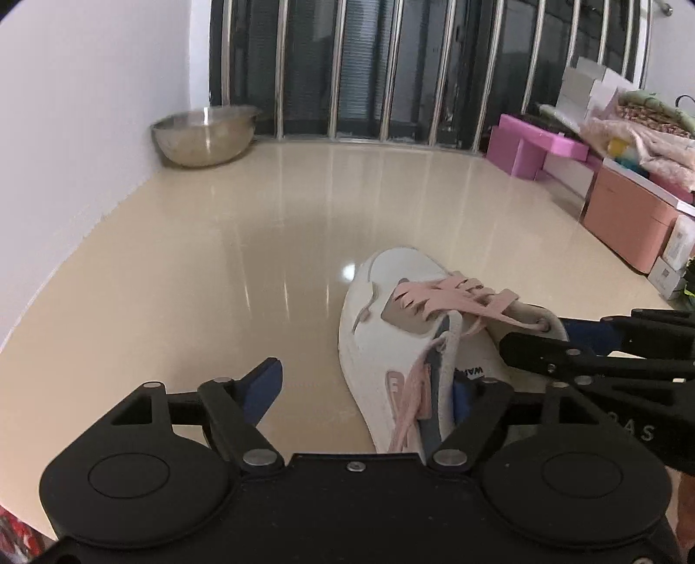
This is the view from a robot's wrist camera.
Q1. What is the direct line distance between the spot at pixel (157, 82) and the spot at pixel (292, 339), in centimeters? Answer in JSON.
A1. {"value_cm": 65.3}

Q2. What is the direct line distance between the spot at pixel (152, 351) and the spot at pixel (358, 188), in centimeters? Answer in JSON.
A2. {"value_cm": 39.4}

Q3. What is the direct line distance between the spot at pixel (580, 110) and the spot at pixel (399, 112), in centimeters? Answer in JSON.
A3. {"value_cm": 48.3}

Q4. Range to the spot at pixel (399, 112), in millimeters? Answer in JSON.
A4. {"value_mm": 747}

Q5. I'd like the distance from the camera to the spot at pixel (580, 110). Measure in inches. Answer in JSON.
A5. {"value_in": 22.3}

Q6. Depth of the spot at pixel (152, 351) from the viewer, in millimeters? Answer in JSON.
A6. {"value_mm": 215}

